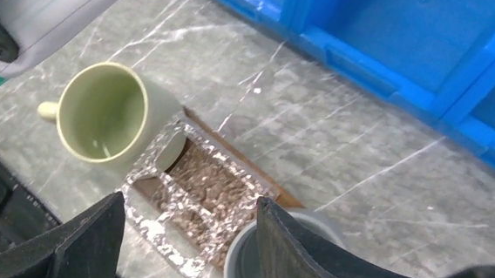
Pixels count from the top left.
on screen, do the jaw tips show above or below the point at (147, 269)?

above

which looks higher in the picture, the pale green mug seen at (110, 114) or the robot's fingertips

the pale green mug seen at (110, 114)

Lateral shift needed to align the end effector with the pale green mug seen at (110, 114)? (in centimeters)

left: 9.5cm

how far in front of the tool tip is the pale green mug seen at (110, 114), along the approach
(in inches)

8.4in

